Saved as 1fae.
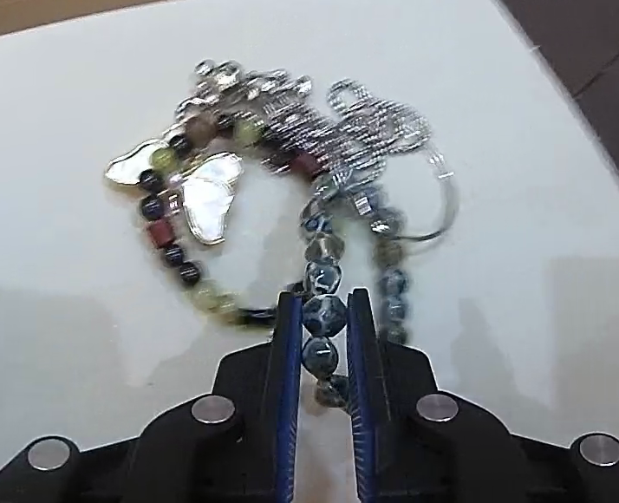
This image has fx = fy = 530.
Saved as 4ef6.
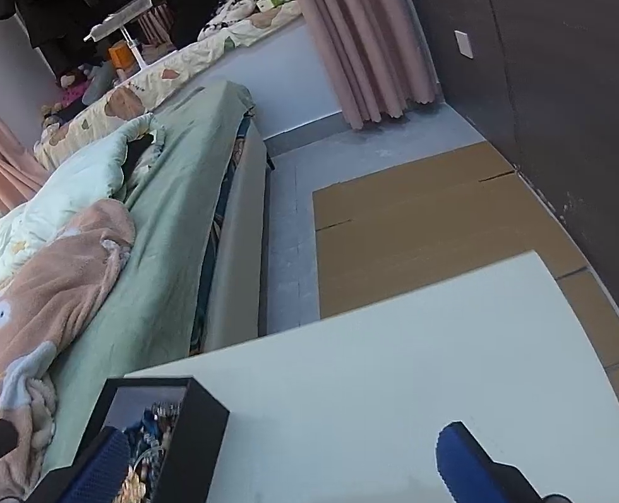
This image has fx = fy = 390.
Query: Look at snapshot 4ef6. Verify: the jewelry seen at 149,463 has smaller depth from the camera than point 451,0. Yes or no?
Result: Yes
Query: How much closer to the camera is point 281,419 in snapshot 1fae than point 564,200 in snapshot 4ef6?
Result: 74.7 cm
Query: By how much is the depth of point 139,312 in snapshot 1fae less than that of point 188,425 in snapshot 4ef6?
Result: 10.4 cm
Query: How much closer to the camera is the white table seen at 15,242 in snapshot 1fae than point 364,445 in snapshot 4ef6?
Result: 10.1 cm
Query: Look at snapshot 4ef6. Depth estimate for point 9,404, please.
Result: Approximately 35.2 cm
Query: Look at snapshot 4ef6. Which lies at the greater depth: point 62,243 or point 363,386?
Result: Point 62,243
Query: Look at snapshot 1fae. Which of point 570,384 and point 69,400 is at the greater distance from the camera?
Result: Point 570,384
